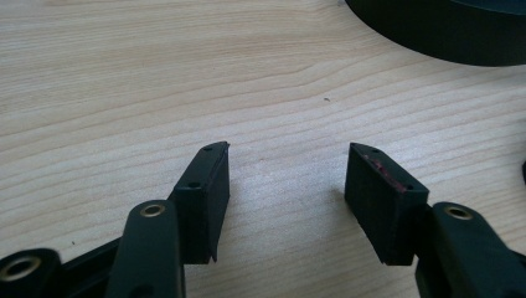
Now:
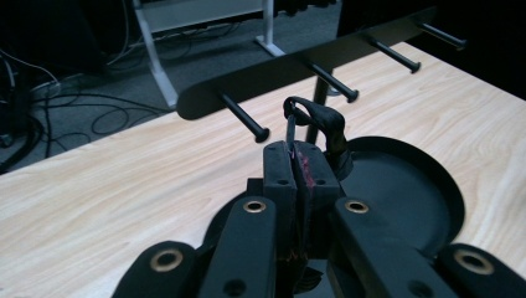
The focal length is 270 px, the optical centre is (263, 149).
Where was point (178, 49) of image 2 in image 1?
out of view
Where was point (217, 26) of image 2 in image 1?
out of view
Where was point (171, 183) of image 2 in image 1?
out of view
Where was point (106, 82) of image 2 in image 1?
out of view
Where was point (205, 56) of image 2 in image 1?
out of view
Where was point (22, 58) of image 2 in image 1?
out of view
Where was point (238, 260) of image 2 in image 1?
on the gripper
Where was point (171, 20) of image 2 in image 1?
out of view
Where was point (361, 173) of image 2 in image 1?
out of view
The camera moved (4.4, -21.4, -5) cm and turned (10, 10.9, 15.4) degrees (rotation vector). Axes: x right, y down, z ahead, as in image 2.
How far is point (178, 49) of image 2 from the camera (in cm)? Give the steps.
Match in image 1: out of view, so can't triangulate
Depth by eye ≈ 175.8 cm
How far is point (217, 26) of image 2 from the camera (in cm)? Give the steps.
Match in image 1: out of view, so can't triangulate
Depth by eye ≈ 194.1 cm
